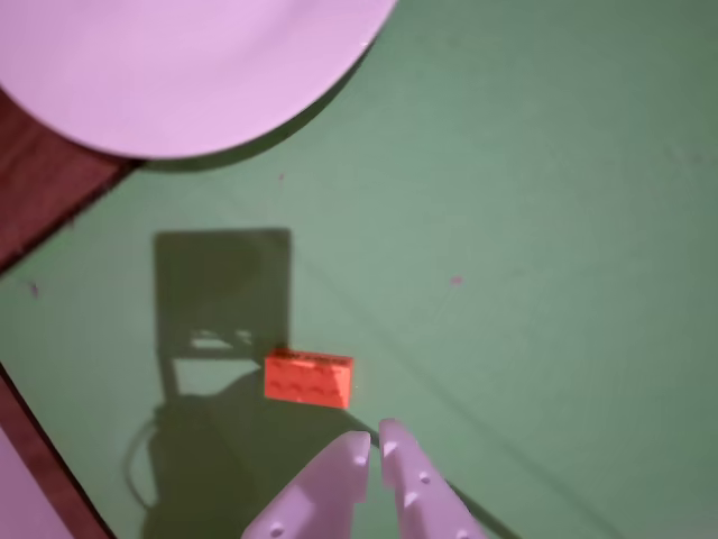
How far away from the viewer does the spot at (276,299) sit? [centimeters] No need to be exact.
17
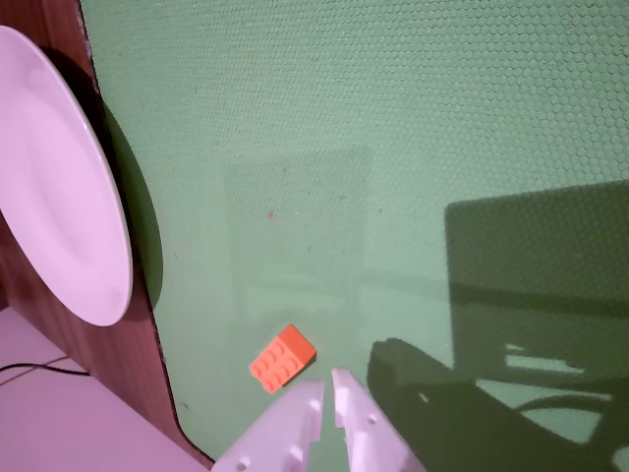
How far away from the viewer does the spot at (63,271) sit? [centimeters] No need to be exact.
28
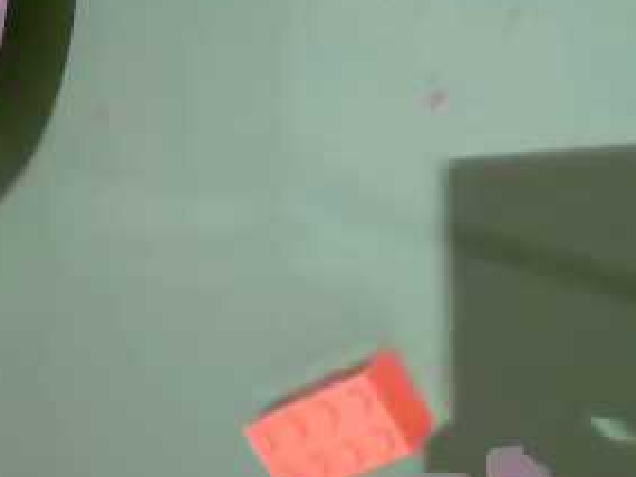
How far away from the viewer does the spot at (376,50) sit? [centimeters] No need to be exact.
14
